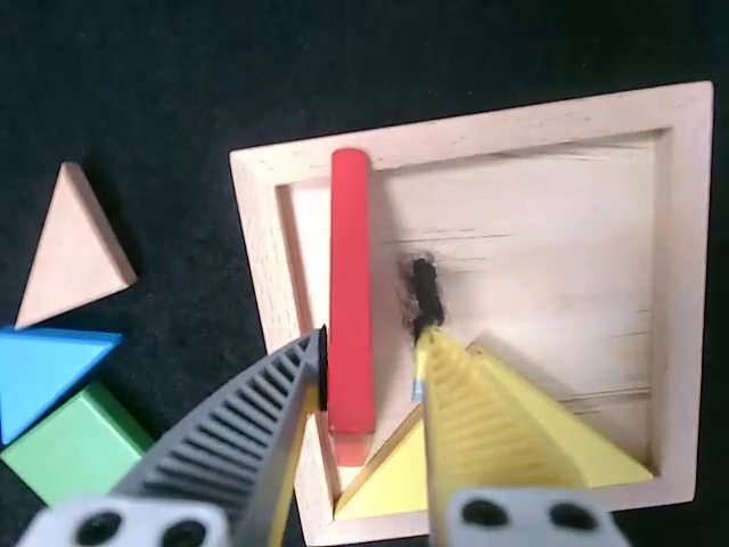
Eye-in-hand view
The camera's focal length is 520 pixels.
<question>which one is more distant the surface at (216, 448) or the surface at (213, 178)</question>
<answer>The surface at (213, 178)</answer>
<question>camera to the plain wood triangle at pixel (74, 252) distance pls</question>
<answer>13.3 cm</answer>
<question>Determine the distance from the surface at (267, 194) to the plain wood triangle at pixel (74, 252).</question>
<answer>5.2 cm</answer>
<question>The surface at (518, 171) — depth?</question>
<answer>13.1 cm</answer>
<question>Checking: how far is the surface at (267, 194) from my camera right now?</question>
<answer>13.0 cm</answer>
